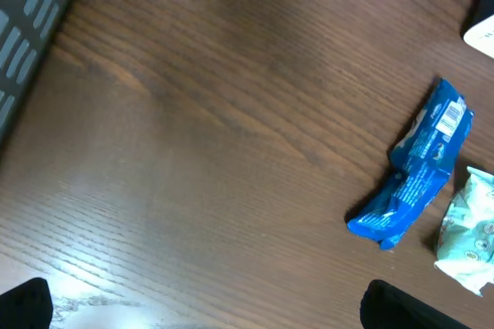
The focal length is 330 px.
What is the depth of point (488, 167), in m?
0.360
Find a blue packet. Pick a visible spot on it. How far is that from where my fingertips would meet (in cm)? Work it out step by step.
Where the fingertips would meet: pixel (200, 297), depth ~ 9.5 cm
Blue packet: pixel (425, 154), depth ~ 29.8 cm
Ahead = object depth - fingertip depth = 29.8 - 9.5 = 20.3 cm
Right of the fingertips ~ 20.4 cm
Down from the fingertips ~ -5.9 cm
Distance = sqrt(ahead**2 + right**2 + down**2) = sqrt(20.3**2 + 20.4**2 + (-5.9)**2) = 29.4 cm
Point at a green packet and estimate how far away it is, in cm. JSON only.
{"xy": [480, 251], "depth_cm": 31.5}
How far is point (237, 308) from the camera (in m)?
0.317
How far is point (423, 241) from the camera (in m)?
0.350
